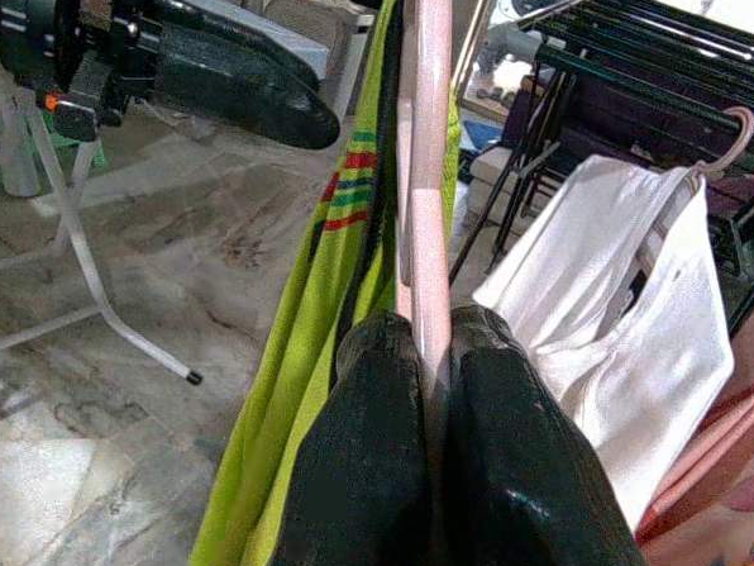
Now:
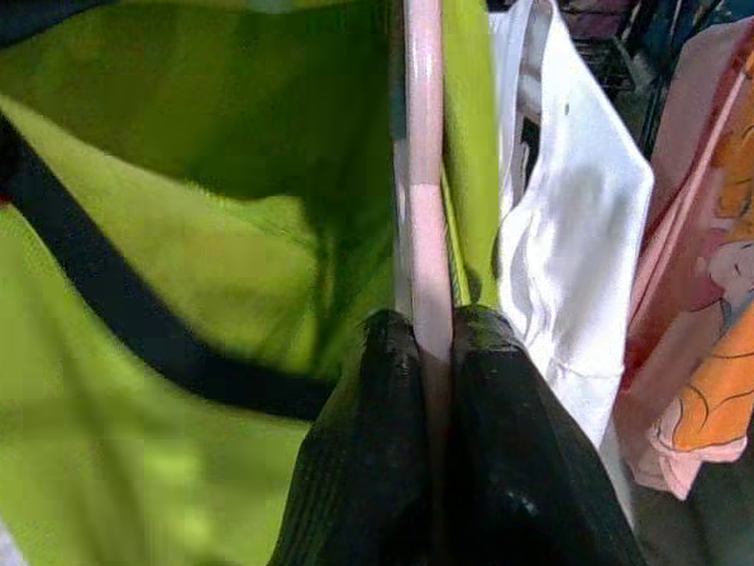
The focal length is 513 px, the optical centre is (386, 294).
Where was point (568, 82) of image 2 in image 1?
[688, 253]
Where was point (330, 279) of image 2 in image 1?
hidden
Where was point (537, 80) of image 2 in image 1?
[661, 239]
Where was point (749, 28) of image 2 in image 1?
out of view
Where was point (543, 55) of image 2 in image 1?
[675, 220]
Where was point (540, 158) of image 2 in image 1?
[636, 308]
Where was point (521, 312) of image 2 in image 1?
hidden
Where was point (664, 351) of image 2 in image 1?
[686, 536]
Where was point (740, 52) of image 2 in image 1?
out of view
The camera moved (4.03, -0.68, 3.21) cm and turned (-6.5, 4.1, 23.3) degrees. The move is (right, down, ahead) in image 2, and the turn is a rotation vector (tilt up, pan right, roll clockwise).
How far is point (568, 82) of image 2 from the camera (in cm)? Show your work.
In image 1: (688, 253)
Lens distortion: small
Corrected for the turn = (688, 253) rotated by (6.5, -4.1, -23.3) degrees = (598, 89)
Disparity in x = 598 - 568 = 30 px
Pixels from centre = 598 - 386 = 212 px
Depth = (focal length * move right - pixels from centre * move ahead) / disparity = (513 * 4.03 - 212 * 3.21) / 30 = (2067.39 - 680.52) / 30 = 1386.87 / 30 = 46.2 cm
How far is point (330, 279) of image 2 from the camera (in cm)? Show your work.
In image 1: hidden, so can't triangulate
Depth by eye ≈ 16.2 cm
